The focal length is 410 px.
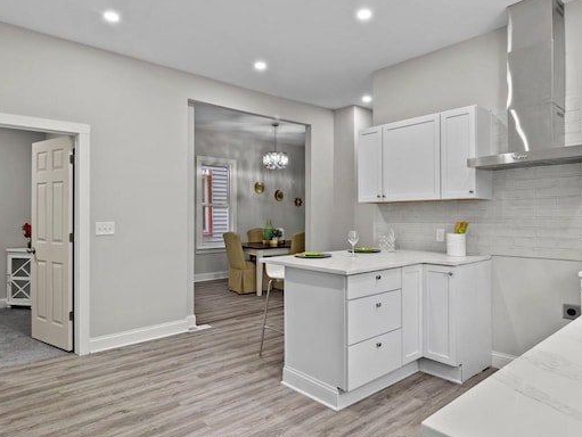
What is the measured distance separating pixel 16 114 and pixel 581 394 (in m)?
4.05

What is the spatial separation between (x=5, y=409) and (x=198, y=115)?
4.88 meters

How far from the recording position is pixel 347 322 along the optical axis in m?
2.58

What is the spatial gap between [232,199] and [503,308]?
18.7 ft

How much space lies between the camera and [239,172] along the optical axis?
8256mm

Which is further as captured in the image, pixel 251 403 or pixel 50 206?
pixel 50 206

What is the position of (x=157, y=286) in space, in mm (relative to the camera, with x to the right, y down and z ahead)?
(-1380, 703, 4214)

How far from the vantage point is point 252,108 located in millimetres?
5083

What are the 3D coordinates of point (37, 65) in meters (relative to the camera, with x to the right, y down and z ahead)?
(-2.18, -1.31, 3.54)

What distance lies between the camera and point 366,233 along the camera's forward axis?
17.9 feet

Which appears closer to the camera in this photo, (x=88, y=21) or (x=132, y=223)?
(x=88, y=21)

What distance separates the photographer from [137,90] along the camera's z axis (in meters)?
4.11

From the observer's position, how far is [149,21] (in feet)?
11.0

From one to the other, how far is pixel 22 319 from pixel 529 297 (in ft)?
18.1

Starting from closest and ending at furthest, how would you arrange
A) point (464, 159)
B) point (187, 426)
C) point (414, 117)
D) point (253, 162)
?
point (187, 426) → point (464, 159) → point (414, 117) → point (253, 162)

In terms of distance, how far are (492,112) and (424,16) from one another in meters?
0.97

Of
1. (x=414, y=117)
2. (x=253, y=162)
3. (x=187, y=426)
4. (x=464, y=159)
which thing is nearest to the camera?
(x=187, y=426)

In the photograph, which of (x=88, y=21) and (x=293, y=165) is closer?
(x=88, y=21)

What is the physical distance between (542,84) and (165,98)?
344 cm

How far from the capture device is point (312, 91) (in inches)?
202

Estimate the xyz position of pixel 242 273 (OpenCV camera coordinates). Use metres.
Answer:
(-0.79, 0.90, 6.59)

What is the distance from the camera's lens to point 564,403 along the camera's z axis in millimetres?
726

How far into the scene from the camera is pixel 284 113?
5.44 m
